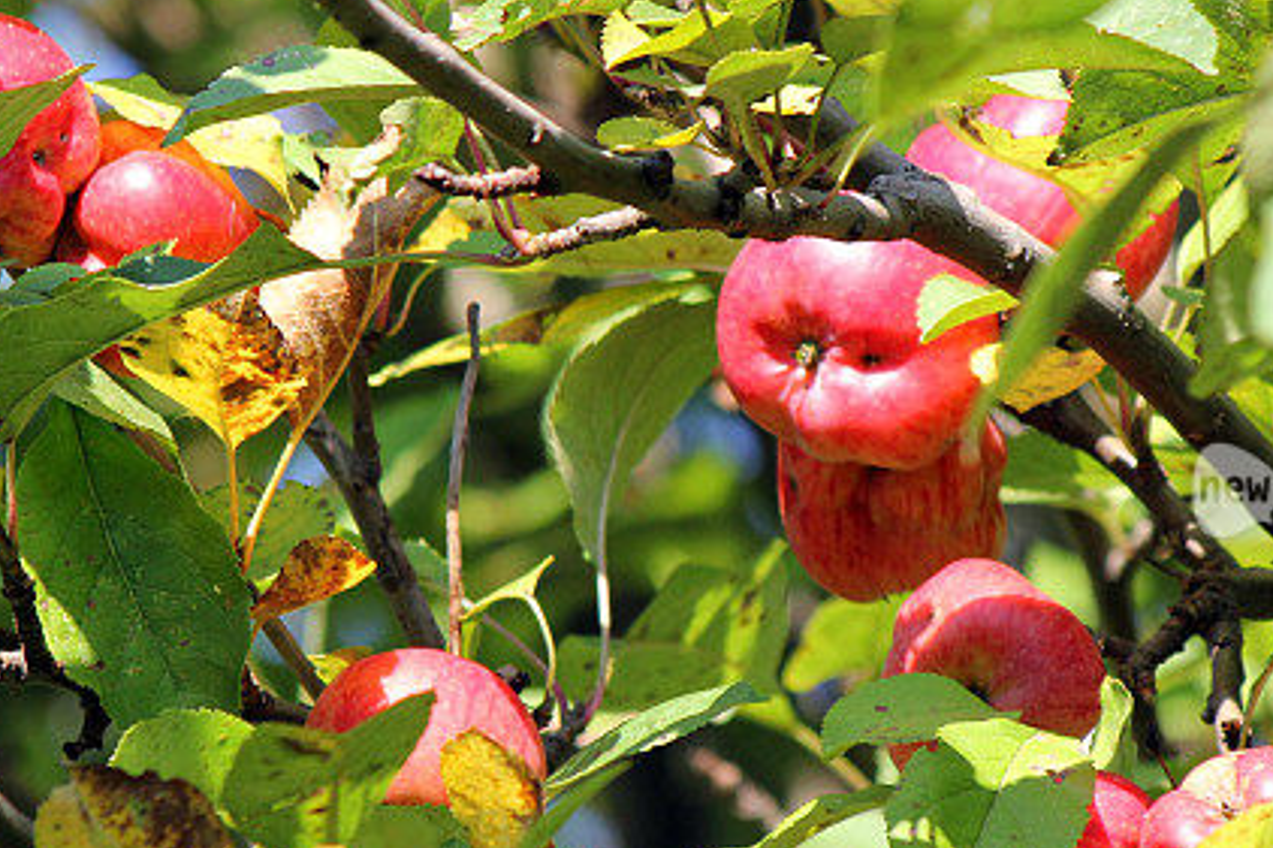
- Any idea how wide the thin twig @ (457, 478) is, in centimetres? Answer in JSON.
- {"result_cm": 0.3}
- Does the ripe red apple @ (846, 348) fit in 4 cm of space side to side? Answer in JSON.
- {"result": false}
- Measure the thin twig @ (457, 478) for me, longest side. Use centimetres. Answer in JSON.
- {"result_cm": 9.5}
